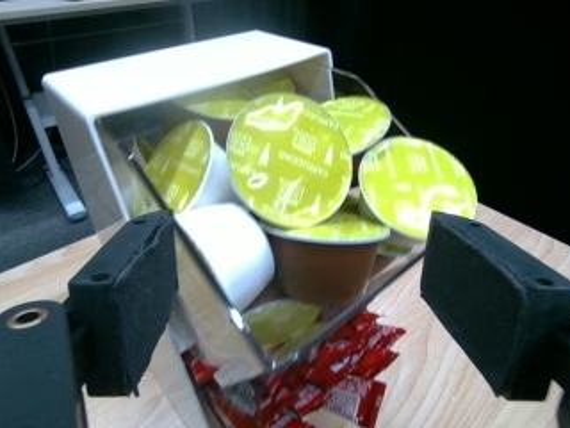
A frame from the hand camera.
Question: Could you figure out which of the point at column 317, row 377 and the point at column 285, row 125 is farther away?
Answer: The point at column 317, row 377.

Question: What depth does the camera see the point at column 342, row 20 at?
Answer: 1265 mm.

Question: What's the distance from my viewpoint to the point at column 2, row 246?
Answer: 1263 mm.

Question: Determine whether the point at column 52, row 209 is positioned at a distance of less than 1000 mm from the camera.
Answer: No.

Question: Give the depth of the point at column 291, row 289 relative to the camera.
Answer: 157 mm.

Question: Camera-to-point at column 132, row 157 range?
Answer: 137 mm.

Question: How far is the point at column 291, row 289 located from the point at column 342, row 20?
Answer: 1302 mm.

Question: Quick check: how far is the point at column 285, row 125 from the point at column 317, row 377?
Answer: 152 mm.

